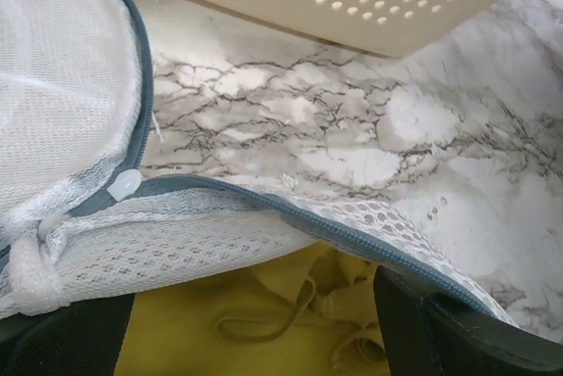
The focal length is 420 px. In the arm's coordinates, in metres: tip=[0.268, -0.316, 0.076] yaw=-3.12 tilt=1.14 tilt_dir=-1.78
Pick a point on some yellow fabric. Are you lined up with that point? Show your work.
Yellow fabric: at (250, 372)
Where the gripper would land, going straight down: (228, 279)
Error right in the picture ≈ 0.014 m
Error up in the picture ≈ -0.037 m
Picture right, in the arm's axes = (cos(yaw), sin(yaw)) = (cos(-3.12), sin(-3.12)) = (-1.000, -0.022)
Picture up, in the arm's axes = (-sin(yaw), cos(yaw)) = (0.022, -1.000)
Move = error right * picture right + error up * picture up = 0.014 * (-1.000, -0.022) + (-0.037) * (0.022, -1.000) = (-0.015, 0.037) m
Goal = tip + move = (0.268, -0.316) + (-0.015, 0.037) = (0.253, -0.279) m
Length of the move = sqrt((-0.015)^2 + 0.037^2) = 0.040 m
Lined up (within 0.02 m)? 0.040 >= 0.02, so no
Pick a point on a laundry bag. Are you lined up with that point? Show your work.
Laundry bag: at (244, 248)
Where the gripper would land, going straight down: (228, 279)
Error right in the picture ≈ -0.019 m (measured in the arm's xy plane; from this camera angle, the point appears right of the landing spot)
Error up in the picture ≈ 0.003 m
Picture right, in the arm's axes = (cos(yaw), sin(yaw)) = (cos(-3.12), sin(-3.12)) = (-1.000, -0.022)
Picture up, in the arm's axes = (-sin(yaw), cos(yaw)) = (0.022, -1.000)
Move = error right * picture right + error up * picture up = -0.019 * (-1.000, -0.022) + 0.003 * (0.022, -1.000) = (0.019, -0.003) m
Goal = tip + move = (0.268, -0.316) + (0.019, -0.003) = (0.287, -0.319) m
Length of the move = sqrt(0.019^2 + (-0.003)^2) = 0.019 m
Lined up (within 0.02 m)? 0.019 < 0.02, so yes
